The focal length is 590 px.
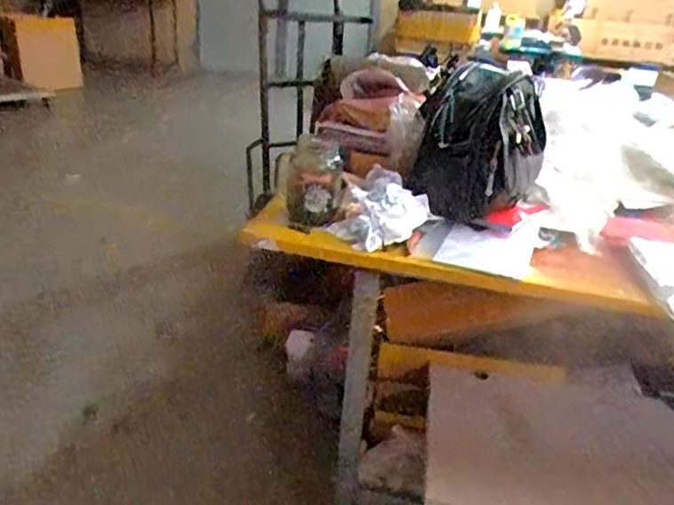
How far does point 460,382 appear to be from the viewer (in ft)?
4.11

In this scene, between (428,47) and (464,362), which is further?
(428,47)

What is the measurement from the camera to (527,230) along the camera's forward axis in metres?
0.93

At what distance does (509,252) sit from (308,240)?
1.014ft

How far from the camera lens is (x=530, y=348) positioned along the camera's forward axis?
1.33 m

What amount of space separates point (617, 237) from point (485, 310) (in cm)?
43.1

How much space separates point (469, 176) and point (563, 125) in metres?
0.34

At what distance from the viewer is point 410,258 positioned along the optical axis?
89.3 cm

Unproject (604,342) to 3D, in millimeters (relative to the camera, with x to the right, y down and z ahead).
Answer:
(591, 200, 1307)

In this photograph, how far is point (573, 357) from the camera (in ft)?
4.29

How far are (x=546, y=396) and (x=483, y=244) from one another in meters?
0.50

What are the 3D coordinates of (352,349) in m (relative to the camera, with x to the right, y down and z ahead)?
(0.028, 0.175, 1.061)

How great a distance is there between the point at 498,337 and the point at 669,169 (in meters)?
0.49

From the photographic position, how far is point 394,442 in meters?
1.30

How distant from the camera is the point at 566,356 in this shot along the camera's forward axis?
1312 mm

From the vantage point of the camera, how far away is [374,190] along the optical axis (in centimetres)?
91.4

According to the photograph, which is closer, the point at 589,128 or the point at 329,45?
the point at 589,128

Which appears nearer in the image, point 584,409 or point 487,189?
point 487,189

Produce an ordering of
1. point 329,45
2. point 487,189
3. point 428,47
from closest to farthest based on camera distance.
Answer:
point 487,189
point 428,47
point 329,45

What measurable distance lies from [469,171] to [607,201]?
0.32 metres

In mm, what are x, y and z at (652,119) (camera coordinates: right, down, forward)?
(677, -285, 1269)

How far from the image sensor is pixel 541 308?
4.296 feet

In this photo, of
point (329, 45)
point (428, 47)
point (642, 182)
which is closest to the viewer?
point (642, 182)
